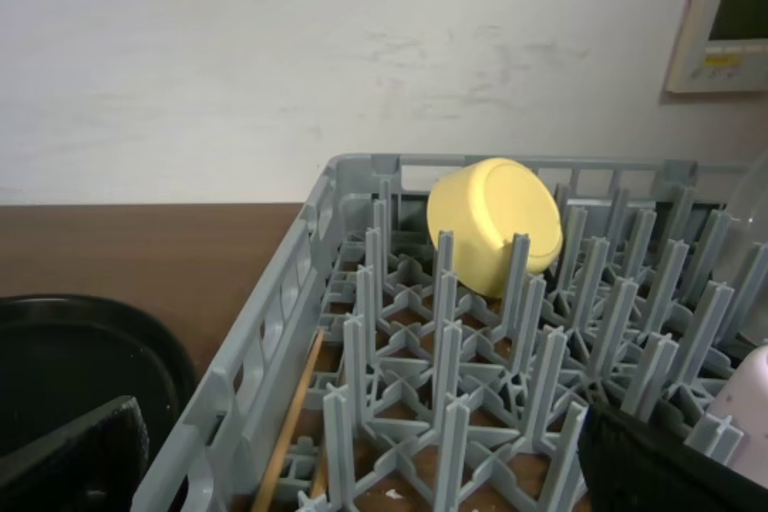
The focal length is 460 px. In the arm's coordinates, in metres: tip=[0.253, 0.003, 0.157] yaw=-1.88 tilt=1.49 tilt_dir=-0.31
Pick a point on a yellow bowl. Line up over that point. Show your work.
Yellow bowl: pixel (492, 204)
Spot straight below the gripper: below the picture
Error right in the picture ≈ 0.099 m
Error up in the picture ≈ 0.267 m
Picture right, in the arm's axes = (cos(yaw), sin(yaw)) = (cos(-1.88), sin(-1.88)) = (-0.304, -0.953)
Picture up, in the arm's axes = (-sin(yaw), cos(yaw)) = (0.953, -0.304)
Move = error right * picture right + error up * picture up = 0.099 * (-0.304, -0.953) + 0.267 * (0.953, -0.304) = (0.224, -0.176) m
Target = tip + move = (0.253, 0.003) + (0.224, -0.176) = (0.477, -0.173) m
Distance to move = sqrt(0.224^2 + (-0.176)^2) = 0.285 m
Lined up to begin with (within 0.02 m)? 0.285 >= 0.02, so no
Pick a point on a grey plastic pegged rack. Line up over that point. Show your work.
Grey plastic pegged rack: pixel (612, 329)
Spot straight below the gripper: below the picture
Error right in the picture ≈ 0.158 m
Error up in the picture ≈ 0.171 m
Picture right, in the arm's axes = (cos(yaw), sin(yaw)) = (cos(-1.88), sin(-1.88)) = (-0.304, -0.953)
Picture up, in the arm's axes = (-sin(yaw), cos(yaw)) = (0.953, -0.304)
Move = error right * picture right + error up * picture up = 0.158 * (-0.304, -0.953) + 0.171 * (0.953, -0.304) = (0.115, -0.203) m
Target = tip + move = (0.253, 0.003) + (0.115, -0.203) = (0.368, -0.200) m
Distance to move = sqrt(0.115^2 + (-0.203)^2) = 0.233 m
Lined up to begin with (within 0.02 m)? 0.233 >= 0.02, so no
